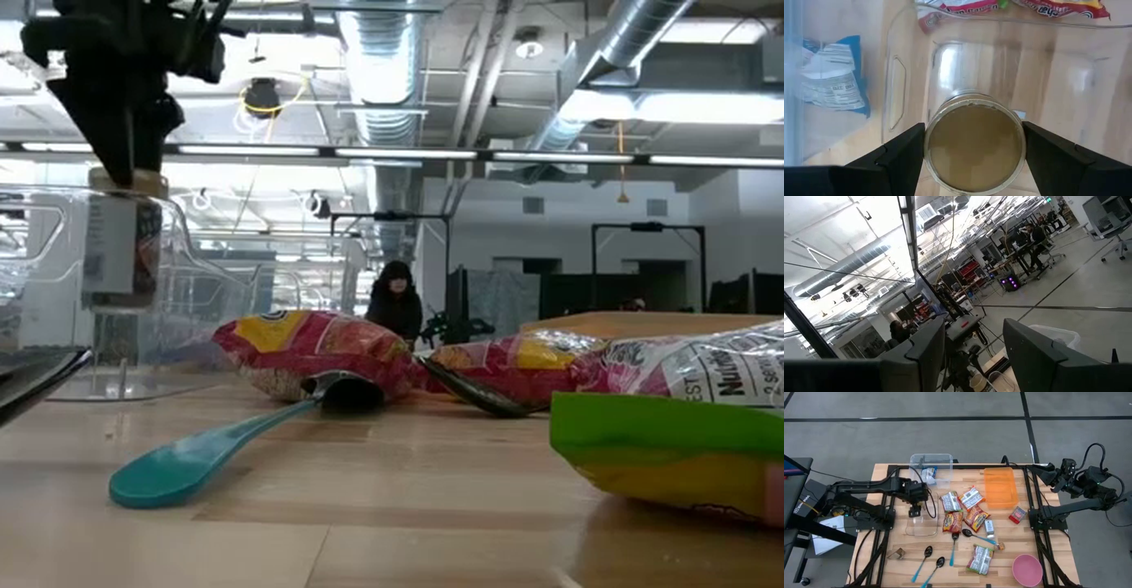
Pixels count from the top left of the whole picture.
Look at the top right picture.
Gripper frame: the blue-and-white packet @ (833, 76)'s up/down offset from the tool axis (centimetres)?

up: 0.6 cm

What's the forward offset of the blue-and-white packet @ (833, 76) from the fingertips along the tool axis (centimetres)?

13.0 cm

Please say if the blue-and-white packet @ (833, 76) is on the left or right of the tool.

left

